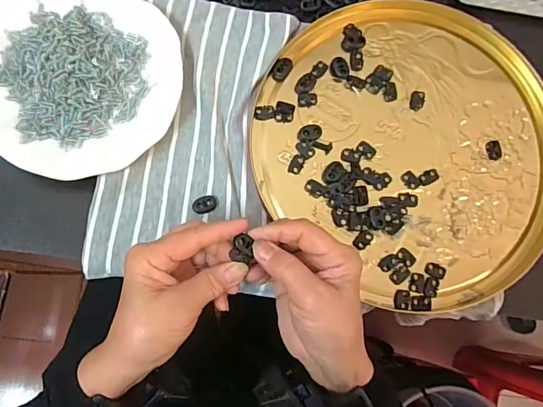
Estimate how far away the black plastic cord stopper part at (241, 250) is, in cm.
33.5
